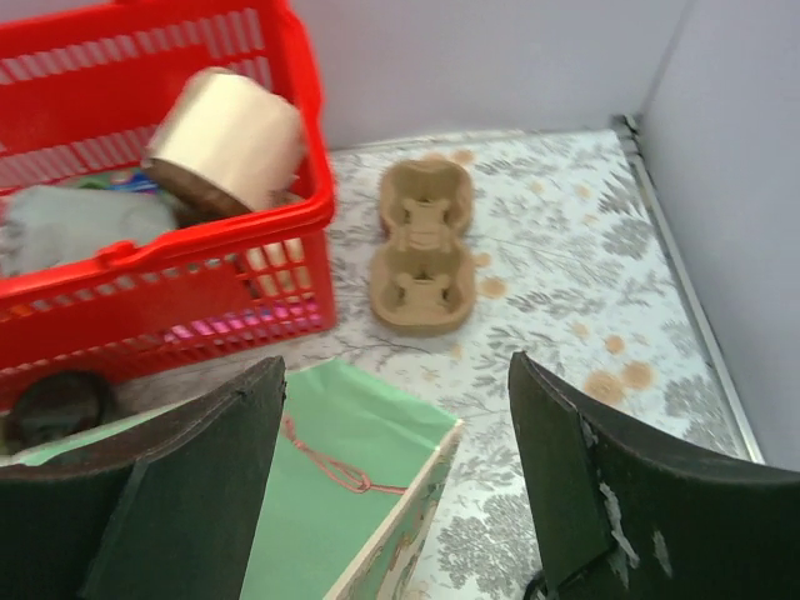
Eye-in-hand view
Tell me if the brown pulp cup carrier seen at (423, 269) would slide into a 0.2 m opening without touching the sides. Yes or no?
=> yes
The brown pulp cup carrier seen at (423, 269) to the red basket seen at (93, 75), how far?
=> approx. 0.396 m
